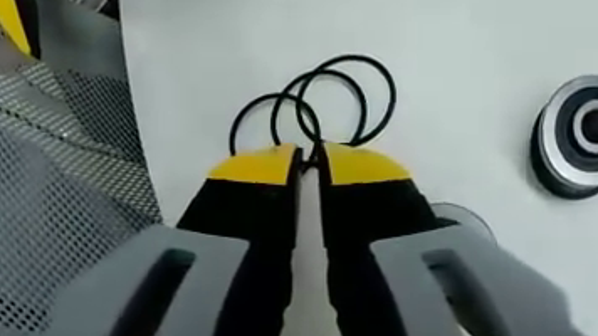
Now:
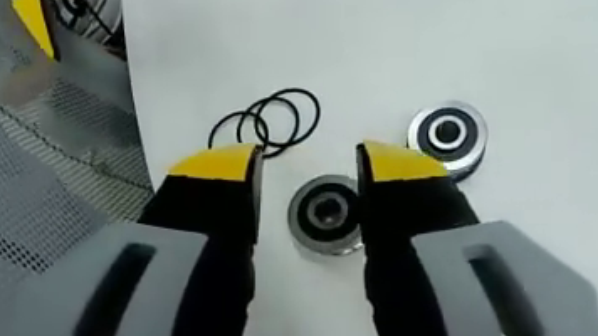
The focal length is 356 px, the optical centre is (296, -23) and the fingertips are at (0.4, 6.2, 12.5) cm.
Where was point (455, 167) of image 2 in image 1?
out of view
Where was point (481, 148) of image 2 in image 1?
out of view
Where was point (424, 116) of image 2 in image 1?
[562, 100]
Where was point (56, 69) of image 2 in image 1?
[34, 62]
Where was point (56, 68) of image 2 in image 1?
[34, 61]
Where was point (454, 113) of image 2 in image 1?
out of view
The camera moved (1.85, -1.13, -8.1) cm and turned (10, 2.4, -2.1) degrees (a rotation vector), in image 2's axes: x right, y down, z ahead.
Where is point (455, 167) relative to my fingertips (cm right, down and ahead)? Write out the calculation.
Same point in image 1: out of view, so can't triangulate
Depth ≈ 14.1 cm
Right of the camera ≈ 7.6 cm
Down from the camera ≈ 9.1 cm
Offset = (right, down, depth) − fingertips = (7.6, 9.1, 14.1) − (0.4, 6.2, 12.5) = (7.2, 2.9, 1.6) cm
Between the fingers? no
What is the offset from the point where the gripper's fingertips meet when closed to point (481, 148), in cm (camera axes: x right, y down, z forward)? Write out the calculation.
Same point in image 1: out of view, so can't triangulate
Depth ≈ 14.3 cm
Right of the camera ≈ 9.0 cm
Down from the camera ≈ 8.4 cm
Offset = (right, down, depth) − fingertips = (9.0, 8.4, 14.3) − (0.4, 6.2, 12.5) = (8.6, 2.2, 1.8) cm
Between the fingers? no
